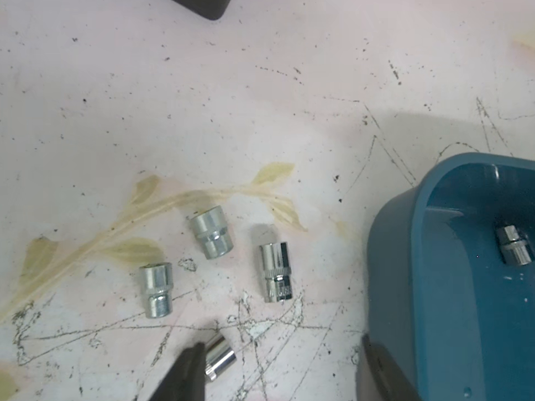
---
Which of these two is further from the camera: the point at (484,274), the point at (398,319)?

The point at (484,274).

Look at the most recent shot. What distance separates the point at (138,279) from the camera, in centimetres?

About 20.1 centimetres.

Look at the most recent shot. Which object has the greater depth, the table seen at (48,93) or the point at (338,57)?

The point at (338,57).

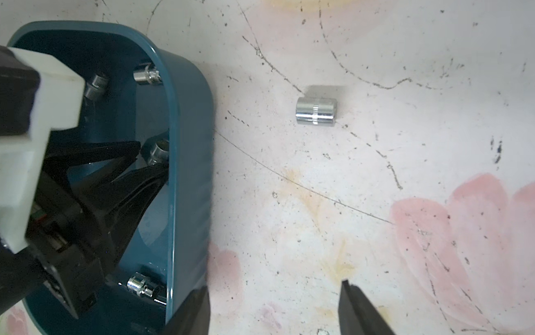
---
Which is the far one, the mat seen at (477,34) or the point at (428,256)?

The point at (428,256).

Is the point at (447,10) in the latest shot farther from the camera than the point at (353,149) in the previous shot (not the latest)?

No.

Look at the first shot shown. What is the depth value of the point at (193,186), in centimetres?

About 21.7 centimetres.

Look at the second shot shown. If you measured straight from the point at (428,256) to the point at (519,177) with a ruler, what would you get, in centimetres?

About 7.0 centimetres.

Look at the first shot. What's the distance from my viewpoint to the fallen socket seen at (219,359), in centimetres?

About 20.0 centimetres.

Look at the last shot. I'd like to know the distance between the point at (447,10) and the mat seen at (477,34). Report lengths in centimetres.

About 2.2 centimetres.

